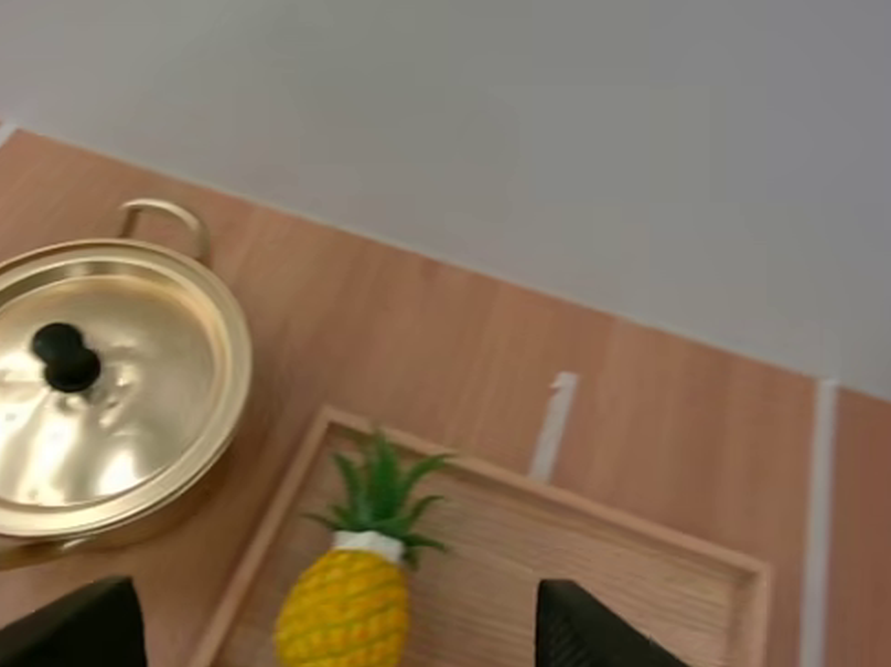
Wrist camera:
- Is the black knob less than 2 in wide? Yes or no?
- Yes.
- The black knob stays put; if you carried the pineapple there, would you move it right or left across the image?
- Left.
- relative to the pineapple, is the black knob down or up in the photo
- Up.
